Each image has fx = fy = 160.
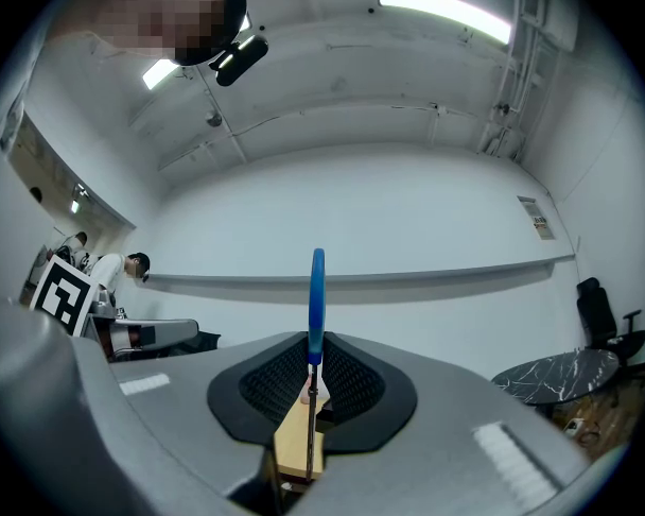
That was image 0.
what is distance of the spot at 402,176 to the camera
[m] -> 1.26 metres
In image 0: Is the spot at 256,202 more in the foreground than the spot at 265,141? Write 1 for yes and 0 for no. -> 1
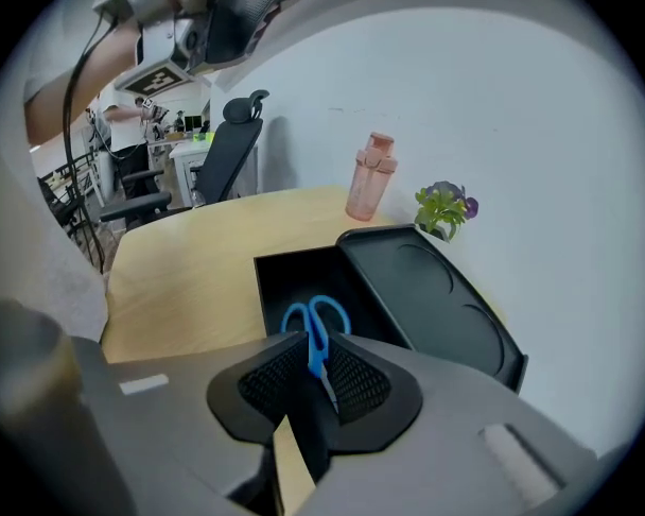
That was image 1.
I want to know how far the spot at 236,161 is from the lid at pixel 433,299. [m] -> 0.74 metres
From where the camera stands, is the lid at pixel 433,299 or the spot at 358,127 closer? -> the lid at pixel 433,299
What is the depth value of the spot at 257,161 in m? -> 1.07 metres
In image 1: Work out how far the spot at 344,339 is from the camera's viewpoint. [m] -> 0.10 metres
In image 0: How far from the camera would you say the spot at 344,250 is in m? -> 1.02 metres
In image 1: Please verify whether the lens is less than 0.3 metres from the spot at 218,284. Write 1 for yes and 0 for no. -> 1
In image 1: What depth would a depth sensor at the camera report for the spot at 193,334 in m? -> 0.14 metres
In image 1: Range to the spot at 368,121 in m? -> 0.37 metres
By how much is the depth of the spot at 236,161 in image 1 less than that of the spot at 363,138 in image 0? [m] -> 1.03 metres
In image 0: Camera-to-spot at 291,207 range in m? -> 1.28 metres
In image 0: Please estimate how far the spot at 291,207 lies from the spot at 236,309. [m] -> 0.92 metres
